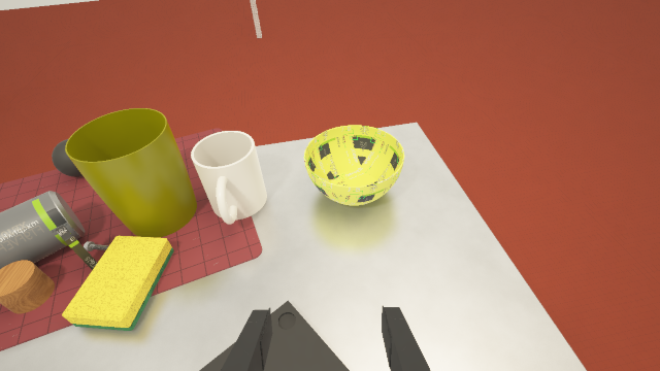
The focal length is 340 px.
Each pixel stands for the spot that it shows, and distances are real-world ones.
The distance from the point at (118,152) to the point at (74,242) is 12.2 cm.
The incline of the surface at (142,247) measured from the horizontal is 0°.
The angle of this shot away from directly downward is 47°.
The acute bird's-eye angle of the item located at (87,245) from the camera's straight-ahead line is 79°.
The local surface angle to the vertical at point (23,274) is 90°.
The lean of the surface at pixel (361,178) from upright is 90°.
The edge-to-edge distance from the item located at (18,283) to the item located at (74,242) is 3.5 cm.
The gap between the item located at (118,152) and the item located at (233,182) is 1.4 cm.
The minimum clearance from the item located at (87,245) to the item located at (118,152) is 2.2 cm.
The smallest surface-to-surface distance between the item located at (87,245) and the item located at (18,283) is 4.2 cm.
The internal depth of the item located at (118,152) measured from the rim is 12.0 cm.
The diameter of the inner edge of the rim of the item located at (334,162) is 12.2 cm.
